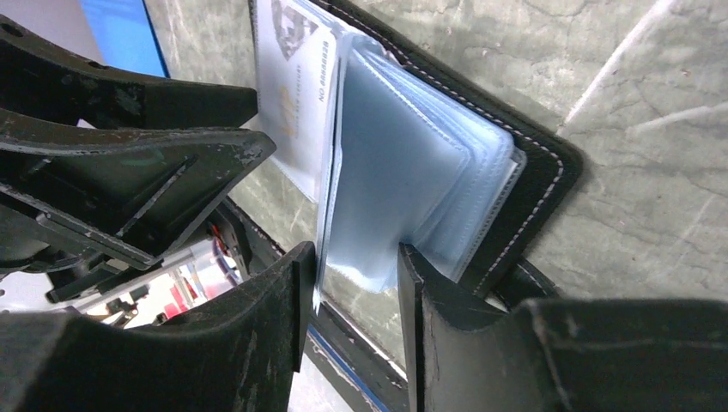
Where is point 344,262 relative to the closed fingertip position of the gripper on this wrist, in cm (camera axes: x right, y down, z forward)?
(-0.5, 0.6, 0.7)

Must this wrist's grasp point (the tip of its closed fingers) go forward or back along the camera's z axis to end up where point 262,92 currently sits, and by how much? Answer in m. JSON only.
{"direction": "forward", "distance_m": 0.040}

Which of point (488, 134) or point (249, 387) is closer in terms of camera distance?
point (249, 387)

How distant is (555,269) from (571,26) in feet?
0.217

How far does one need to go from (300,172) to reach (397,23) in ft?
0.312

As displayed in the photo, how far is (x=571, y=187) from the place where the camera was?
0.308 ft

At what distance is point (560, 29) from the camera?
0.083 metres

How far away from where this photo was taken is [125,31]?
1.241 ft

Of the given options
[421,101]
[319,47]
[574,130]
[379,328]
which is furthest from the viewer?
[379,328]

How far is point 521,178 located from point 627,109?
0.029 meters

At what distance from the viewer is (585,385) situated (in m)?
0.029

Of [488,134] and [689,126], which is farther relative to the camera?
[488,134]

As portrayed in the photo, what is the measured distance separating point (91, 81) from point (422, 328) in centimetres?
19.6

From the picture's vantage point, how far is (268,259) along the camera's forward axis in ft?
1.116

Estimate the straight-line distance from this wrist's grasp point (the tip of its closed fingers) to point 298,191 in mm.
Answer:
95

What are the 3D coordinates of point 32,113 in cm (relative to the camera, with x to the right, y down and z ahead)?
(-15.7, -4.2, 17.1)

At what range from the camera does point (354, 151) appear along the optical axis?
131 millimetres

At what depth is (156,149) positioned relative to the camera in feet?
0.520

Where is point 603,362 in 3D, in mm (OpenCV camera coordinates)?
(19, 13, 30)

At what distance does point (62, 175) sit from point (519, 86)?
6.89 inches

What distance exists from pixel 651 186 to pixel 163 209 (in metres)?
0.188

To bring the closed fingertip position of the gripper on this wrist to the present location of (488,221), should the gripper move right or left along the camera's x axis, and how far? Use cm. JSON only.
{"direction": "right", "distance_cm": 4.2}

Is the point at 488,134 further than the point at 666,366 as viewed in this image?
Yes

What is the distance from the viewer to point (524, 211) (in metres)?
0.104

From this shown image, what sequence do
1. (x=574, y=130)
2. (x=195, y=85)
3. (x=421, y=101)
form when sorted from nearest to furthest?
(x=574, y=130)
(x=421, y=101)
(x=195, y=85)

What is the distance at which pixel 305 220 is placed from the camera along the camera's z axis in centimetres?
24.0

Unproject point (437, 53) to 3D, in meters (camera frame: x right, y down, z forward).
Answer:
(0.020, -0.045, 0.111)
